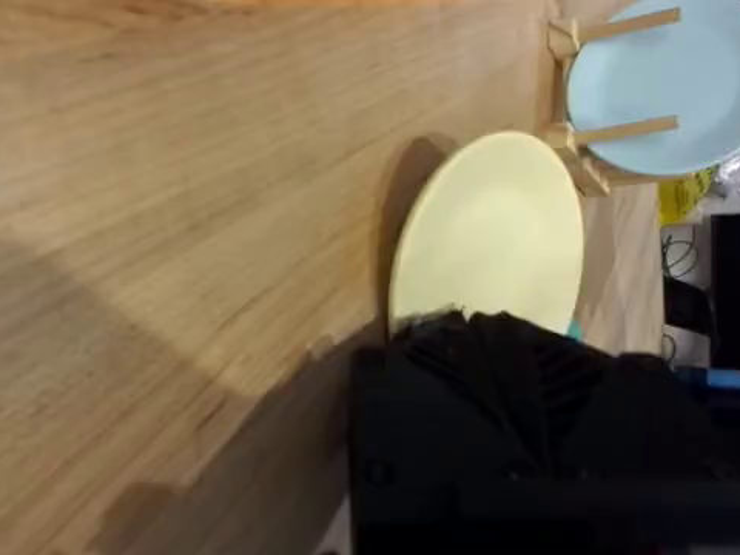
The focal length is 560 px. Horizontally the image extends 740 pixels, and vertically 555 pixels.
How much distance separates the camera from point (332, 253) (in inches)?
6.53

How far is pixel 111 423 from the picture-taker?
0.342ft

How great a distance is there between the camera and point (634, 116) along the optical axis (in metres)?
0.357

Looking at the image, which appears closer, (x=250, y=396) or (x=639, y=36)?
(x=250, y=396)

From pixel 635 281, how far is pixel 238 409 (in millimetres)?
665

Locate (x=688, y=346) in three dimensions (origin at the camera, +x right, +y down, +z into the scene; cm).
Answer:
(131.6, 28.5, 241.0)

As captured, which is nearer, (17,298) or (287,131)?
(17,298)

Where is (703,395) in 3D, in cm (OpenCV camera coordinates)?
(129.5, 45.9, 226.2)

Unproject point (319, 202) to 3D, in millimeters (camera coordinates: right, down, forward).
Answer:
(-14, -21, 161)

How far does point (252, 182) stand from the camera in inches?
5.40

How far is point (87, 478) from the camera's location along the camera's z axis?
0.328ft

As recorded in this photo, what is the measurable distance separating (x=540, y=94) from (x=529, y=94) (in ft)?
0.074

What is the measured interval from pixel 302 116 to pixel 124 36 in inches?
2.20

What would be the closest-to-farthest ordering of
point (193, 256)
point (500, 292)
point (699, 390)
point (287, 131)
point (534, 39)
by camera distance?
point (193, 256), point (287, 131), point (500, 292), point (534, 39), point (699, 390)

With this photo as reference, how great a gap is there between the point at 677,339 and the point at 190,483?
8.756 feet

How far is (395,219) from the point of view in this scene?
7.24 inches

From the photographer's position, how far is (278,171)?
0.146 m

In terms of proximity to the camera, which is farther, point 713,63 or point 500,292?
point 713,63

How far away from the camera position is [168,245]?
116 millimetres

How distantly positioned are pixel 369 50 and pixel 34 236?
0.416 feet

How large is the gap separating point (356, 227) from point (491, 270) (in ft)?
0.196

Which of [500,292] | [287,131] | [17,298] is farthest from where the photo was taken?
[500,292]

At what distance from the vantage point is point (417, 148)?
0.212 m
